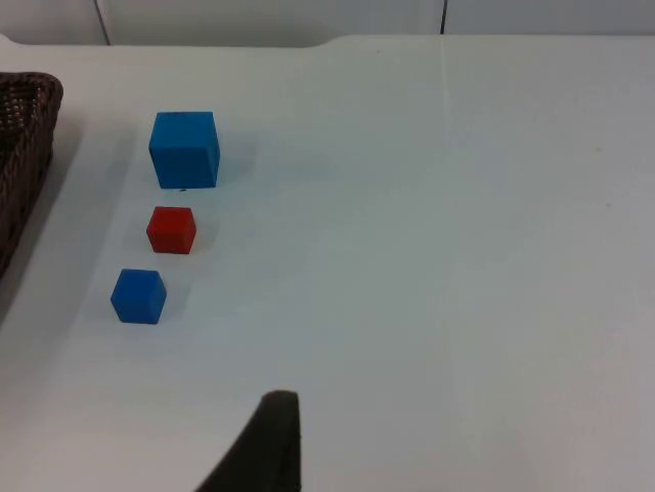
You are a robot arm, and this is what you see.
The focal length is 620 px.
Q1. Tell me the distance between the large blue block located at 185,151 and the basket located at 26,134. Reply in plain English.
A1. It's about 12.5 centimetres.

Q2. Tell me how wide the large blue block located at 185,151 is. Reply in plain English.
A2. 6.3 centimetres, roughly.

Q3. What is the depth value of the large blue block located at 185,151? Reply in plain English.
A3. 53.4 centimetres or so.

